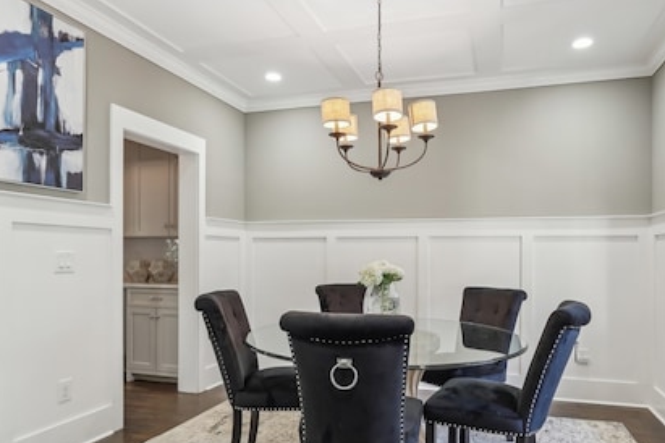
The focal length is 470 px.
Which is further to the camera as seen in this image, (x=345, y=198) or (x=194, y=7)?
(x=345, y=198)

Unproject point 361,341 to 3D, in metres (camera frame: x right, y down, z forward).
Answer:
(0.11, 0.45, 1.73)

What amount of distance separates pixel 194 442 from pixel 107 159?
192cm

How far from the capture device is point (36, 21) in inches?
112

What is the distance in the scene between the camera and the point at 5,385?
2.57 m

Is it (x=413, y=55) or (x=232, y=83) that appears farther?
(x=232, y=83)

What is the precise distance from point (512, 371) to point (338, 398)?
2.62m

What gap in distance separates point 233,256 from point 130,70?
6.09 ft

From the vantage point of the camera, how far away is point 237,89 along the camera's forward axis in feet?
15.0

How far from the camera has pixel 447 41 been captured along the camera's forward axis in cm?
341

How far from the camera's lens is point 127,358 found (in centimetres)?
459

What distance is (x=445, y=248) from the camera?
4.13 m

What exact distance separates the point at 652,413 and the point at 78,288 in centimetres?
412

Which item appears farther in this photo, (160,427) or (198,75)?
(198,75)

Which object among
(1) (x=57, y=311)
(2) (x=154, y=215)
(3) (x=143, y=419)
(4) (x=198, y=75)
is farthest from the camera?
(2) (x=154, y=215)

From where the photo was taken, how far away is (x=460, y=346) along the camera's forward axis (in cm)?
235

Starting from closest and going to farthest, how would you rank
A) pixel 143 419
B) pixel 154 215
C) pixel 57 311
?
pixel 57 311, pixel 143 419, pixel 154 215

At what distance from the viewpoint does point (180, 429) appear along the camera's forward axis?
3223 mm

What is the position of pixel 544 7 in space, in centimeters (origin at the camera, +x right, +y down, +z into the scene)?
(130, -130, 291)

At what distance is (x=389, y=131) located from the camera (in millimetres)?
2713

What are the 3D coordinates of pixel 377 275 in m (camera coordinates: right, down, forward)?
(0.27, 0.32, 2.71)

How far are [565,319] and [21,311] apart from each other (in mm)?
2774

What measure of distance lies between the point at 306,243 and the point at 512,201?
1935mm
